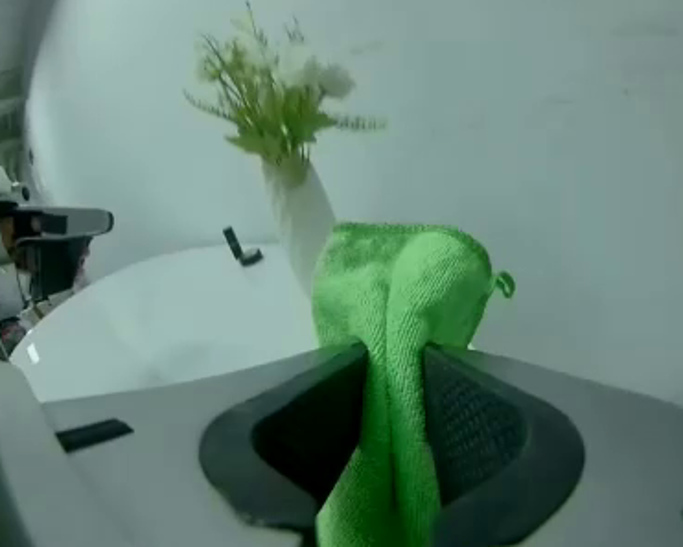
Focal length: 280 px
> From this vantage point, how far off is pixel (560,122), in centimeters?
Around 26.6 centimeters
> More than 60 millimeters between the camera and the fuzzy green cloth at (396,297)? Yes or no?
Yes
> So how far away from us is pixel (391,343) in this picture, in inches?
Around 4.4 inches
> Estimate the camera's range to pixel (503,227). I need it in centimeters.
Around 38.7 centimeters
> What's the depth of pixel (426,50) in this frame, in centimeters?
Around 30.1 centimeters
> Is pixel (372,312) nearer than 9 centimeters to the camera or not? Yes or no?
No
